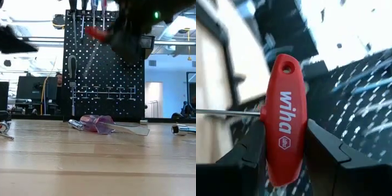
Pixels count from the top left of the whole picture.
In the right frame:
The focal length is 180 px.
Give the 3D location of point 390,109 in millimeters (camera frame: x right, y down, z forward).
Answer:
(200, 24, 397)

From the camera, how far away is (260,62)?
1206mm

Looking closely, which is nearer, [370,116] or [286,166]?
[286,166]

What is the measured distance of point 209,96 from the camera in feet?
1.34

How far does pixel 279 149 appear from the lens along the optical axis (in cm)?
9.2

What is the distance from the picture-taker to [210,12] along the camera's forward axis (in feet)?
1.82

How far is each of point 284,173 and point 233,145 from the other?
337 millimetres

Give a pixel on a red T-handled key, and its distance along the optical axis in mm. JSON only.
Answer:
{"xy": [284, 119], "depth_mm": 95}

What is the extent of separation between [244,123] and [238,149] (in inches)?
13.48

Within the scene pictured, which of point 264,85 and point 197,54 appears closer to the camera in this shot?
point 197,54

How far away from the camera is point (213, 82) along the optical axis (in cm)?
44.8

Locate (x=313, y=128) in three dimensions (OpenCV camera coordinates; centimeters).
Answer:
(1.0, 1.6, 9.1)

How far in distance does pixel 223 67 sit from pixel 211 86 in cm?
13.0

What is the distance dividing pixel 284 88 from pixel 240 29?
3.431 feet

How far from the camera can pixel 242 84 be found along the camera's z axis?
677 mm

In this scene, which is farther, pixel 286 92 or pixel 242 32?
pixel 242 32

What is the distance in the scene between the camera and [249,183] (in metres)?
0.05

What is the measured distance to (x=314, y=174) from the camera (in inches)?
3.32
